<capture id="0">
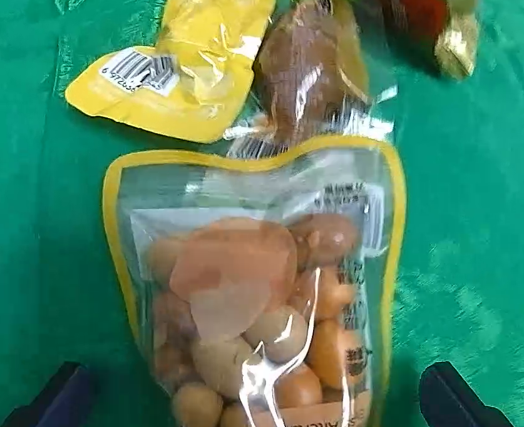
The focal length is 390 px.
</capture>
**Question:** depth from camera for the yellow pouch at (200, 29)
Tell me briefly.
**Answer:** Depth: 14.3 cm.

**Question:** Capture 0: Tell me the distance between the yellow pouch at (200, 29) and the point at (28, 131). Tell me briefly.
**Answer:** approx 8.3 cm

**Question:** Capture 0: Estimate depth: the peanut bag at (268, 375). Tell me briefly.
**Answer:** Roughly 8.8 cm.

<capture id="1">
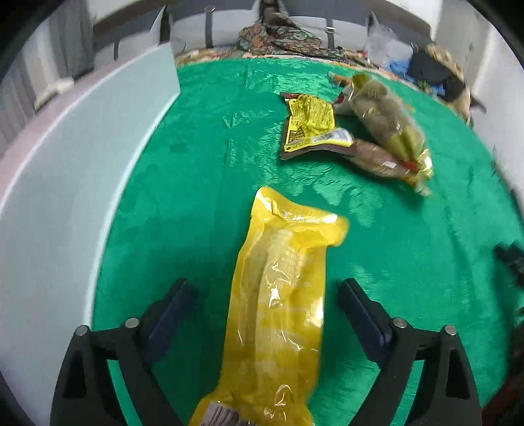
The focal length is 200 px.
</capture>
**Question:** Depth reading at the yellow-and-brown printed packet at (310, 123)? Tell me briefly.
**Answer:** 17.5 cm or so.

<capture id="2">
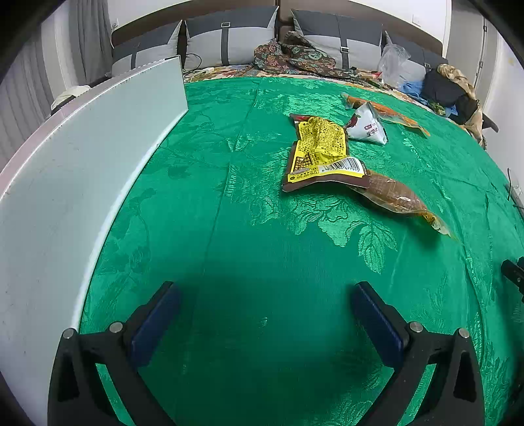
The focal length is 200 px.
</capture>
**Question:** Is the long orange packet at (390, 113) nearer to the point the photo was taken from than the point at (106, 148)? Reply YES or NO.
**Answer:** NO.

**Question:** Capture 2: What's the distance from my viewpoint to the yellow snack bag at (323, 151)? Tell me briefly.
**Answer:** The camera is 15.8 cm from the yellow snack bag at (323, 151).

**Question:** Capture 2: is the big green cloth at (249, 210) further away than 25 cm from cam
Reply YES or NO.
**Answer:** NO.

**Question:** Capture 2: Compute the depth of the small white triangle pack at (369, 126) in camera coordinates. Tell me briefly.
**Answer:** Estimated at 19.6 cm.

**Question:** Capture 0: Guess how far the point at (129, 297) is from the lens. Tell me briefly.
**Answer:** Around 11.5 cm.

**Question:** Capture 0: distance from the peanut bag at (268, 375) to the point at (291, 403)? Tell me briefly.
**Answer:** Straight line: 0.9 cm.

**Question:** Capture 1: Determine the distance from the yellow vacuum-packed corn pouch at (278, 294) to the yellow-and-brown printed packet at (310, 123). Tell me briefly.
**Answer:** Estimated: 16.1 cm.

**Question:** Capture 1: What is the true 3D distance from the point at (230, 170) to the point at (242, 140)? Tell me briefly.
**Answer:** I get 4.5 cm.

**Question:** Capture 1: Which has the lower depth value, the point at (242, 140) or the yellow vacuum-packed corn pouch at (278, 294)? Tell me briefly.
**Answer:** Should be the yellow vacuum-packed corn pouch at (278, 294).

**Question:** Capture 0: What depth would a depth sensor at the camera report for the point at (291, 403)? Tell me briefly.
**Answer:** Depth: 8.5 cm.

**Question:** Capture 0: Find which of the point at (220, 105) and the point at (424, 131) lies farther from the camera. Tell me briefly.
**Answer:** My answer is the point at (424, 131).

